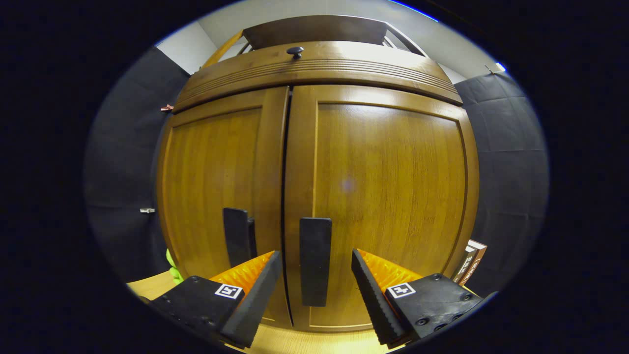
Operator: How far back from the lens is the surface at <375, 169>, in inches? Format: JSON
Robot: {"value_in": 6}
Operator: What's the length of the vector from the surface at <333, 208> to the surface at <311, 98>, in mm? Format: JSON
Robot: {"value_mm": 153}
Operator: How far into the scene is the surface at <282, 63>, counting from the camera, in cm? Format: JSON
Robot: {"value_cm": 18}
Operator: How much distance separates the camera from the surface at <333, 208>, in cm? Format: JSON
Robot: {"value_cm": 17}
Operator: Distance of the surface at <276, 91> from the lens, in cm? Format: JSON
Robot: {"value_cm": 18}
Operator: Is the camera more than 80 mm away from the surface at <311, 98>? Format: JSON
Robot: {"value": true}
